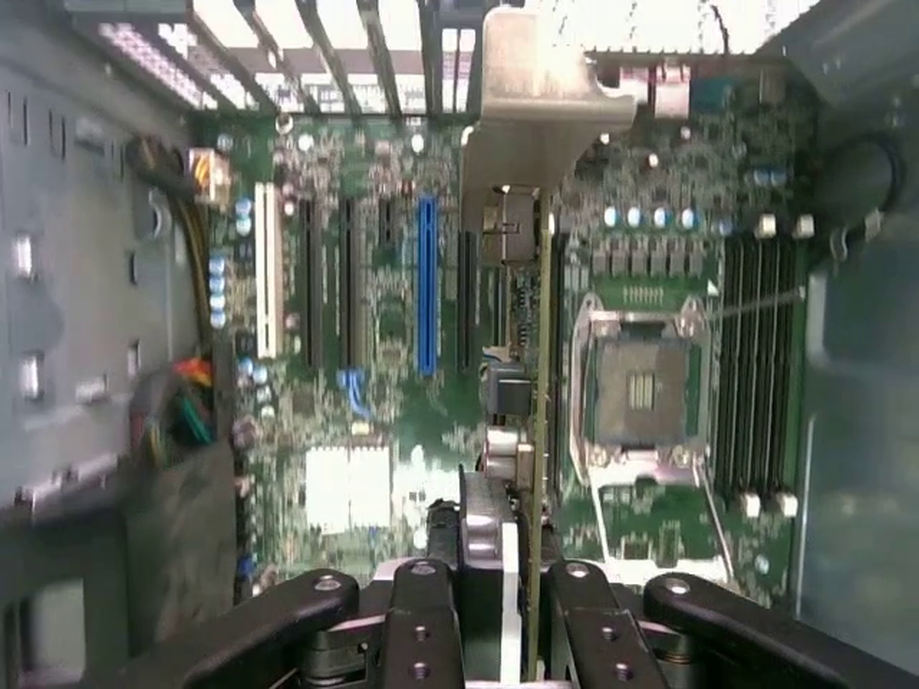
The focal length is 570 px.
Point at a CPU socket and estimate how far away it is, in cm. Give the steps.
Pixel: (639, 365)
Edge pixels: (634, 483), (641, 312)
Apparent span = √((641 - 634)² + (483 - 312)²) = 171 px
Physical span ≈ 9.1 cm
Depth = focal length · physical span / apparent span = 570 · 9.1 / 171 = 30.3 cm
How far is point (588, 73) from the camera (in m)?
0.09
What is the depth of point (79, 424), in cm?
20.4
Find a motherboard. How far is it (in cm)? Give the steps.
Pixel: (381, 323)
Edge pixels: (223, 333), (802, 341)
Apparent span = √((802 - 223)² + (341 - 333)²) = 579 px
Physical span ≈ 31.3 cm
Depth = focal length · physical span / apparent span = 570 · 31.3 / 579 = 30.8 cm
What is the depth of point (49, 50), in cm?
18.8
